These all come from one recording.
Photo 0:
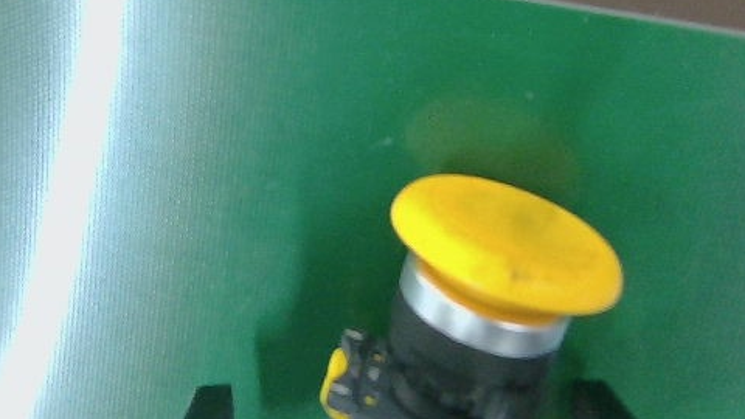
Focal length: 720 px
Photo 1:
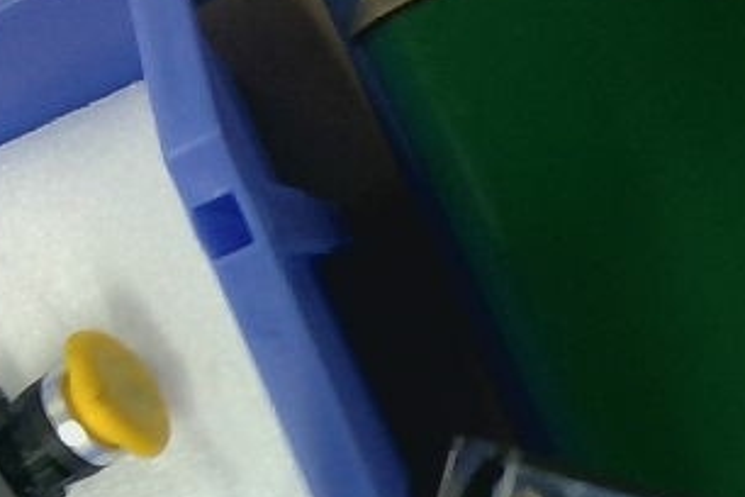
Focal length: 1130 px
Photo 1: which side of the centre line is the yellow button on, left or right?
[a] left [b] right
a
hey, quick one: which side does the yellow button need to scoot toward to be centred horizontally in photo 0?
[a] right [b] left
b
